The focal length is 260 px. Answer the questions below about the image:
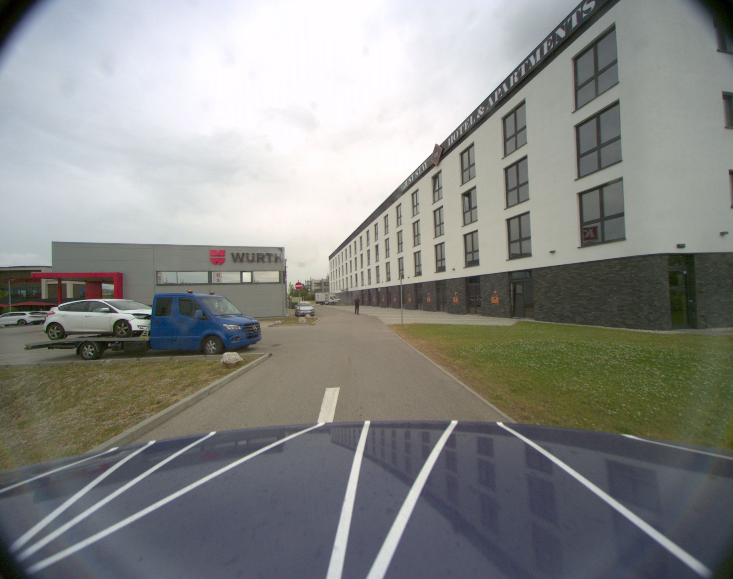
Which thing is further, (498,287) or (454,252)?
(454,252)

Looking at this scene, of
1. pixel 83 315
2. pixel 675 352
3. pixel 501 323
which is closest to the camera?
pixel 675 352

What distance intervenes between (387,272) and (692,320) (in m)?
27.3

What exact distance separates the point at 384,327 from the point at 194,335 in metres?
9.36

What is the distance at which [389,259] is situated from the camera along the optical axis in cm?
3417

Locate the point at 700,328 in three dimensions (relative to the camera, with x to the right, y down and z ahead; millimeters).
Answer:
(12593, 1366, 9744)

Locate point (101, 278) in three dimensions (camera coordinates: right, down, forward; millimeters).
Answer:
(-20208, -1093, 19545)

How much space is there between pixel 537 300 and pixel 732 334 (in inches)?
244

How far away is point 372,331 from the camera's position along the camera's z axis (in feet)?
45.0

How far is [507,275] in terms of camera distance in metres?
15.8

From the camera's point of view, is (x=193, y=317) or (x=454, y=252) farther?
(x=454, y=252)

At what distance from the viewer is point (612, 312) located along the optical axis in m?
10.8

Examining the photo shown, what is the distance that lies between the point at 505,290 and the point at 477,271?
2794mm

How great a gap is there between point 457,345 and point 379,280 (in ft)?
97.9

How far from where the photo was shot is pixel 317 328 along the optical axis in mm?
16054

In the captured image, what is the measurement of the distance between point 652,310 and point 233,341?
1530 cm

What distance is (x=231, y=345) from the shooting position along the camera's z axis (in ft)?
28.2

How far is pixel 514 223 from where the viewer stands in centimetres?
1588

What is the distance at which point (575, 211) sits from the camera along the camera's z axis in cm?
1203

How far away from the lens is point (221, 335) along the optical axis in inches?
337

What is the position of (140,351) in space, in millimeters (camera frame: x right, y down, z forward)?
(-7706, 2013, 8730)

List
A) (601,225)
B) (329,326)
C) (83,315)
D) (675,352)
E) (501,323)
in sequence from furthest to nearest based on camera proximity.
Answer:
(329,326) → (501,323) → (601,225) → (83,315) → (675,352)

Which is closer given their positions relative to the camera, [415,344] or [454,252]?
[415,344]
